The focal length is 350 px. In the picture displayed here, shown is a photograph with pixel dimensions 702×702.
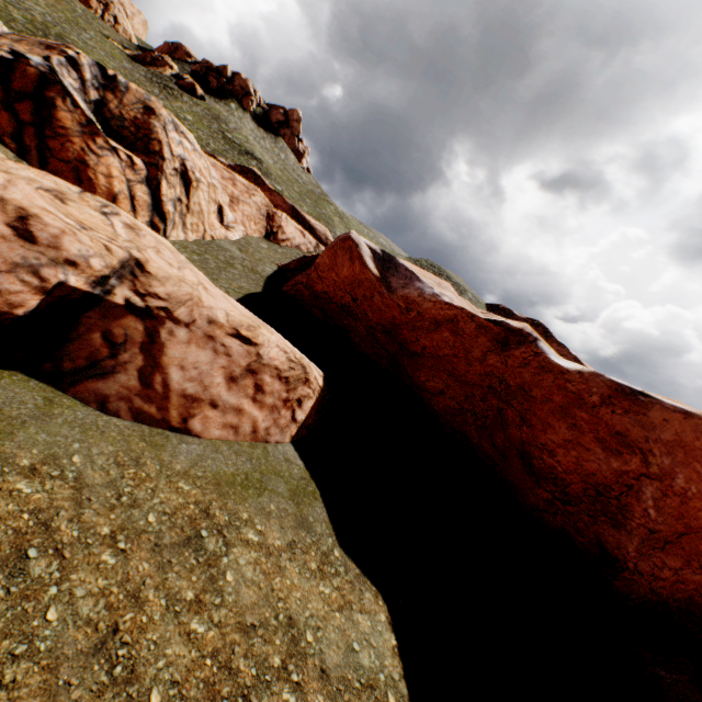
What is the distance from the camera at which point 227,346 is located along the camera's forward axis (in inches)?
448

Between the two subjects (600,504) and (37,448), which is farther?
(600,504)

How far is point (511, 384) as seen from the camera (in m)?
15.6

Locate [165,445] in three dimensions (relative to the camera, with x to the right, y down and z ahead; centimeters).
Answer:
(-496, 253, 937)

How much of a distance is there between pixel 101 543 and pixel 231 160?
156ft

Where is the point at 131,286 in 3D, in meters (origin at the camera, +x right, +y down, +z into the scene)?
(-6.22, -1.82, 9.93)

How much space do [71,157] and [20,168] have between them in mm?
5539

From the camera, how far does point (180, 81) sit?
169 ft

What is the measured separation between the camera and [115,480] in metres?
7.95

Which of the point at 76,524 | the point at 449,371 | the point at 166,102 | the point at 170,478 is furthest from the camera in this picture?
the point at 166,102

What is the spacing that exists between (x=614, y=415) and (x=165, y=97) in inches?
2355

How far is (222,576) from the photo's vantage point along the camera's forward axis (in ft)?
24.8

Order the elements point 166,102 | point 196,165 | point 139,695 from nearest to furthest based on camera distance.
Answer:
point 139,695 < point 196,165 < point 166,102

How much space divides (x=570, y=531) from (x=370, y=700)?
12.2m

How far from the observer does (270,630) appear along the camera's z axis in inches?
286

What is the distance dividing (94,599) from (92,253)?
311 inches

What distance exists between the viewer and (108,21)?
57.0 metres

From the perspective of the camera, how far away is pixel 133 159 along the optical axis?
56.8 feet

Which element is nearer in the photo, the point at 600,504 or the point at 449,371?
the point at 600,504

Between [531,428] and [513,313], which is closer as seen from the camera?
[531,428]

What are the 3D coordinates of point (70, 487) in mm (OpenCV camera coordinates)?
(-5832, 2842, 7305)

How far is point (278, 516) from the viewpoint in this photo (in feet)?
31.1

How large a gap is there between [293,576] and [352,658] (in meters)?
2.07
